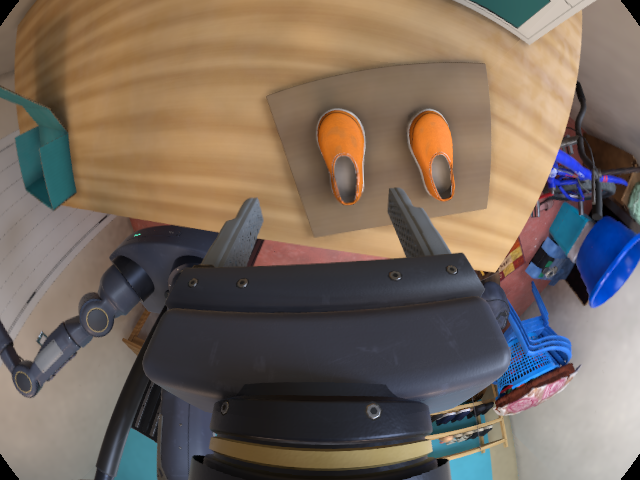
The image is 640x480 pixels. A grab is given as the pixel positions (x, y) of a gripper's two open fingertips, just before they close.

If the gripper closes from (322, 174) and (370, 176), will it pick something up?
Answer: Yes

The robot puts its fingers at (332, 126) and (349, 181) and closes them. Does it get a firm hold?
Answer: No

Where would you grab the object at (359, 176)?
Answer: [[311, 154], [371, 156]]

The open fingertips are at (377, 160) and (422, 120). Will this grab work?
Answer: No

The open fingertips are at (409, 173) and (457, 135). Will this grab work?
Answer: Yes

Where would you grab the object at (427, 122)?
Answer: [[403, 160], [455, 151]]

